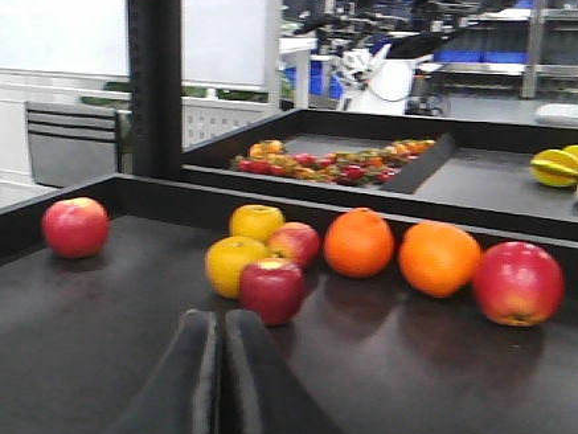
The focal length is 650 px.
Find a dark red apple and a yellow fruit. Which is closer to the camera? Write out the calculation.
Dark red apple: pixel (270, 282), depth ≈ 75.3 cm
Yellow fruit: pixel (229, 256), depth ≈ 83.0 cm
Depths: 75.3 < 83.0
Answer: dark red apple
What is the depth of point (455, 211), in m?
0.991
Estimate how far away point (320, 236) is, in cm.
99.7
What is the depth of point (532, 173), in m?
1.431
